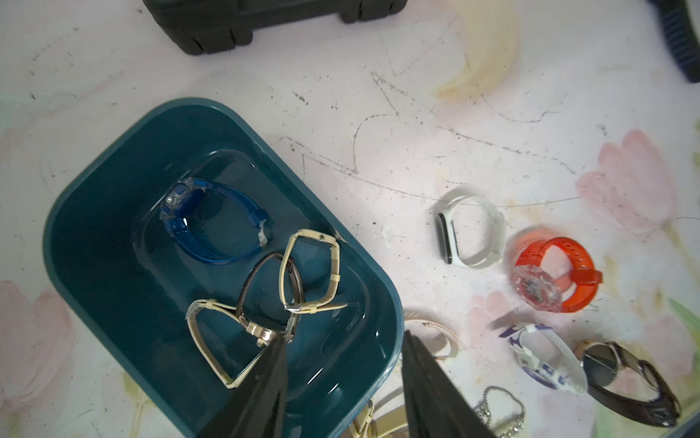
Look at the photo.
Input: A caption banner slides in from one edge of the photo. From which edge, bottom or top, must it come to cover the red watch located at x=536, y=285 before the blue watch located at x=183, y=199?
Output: Bottom
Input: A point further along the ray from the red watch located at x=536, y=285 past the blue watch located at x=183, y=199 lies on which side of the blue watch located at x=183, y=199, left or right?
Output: Left
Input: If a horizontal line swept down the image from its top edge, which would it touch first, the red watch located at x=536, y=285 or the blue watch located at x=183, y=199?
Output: The blue watch
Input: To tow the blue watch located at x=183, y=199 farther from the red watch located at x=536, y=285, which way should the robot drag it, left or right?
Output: Left
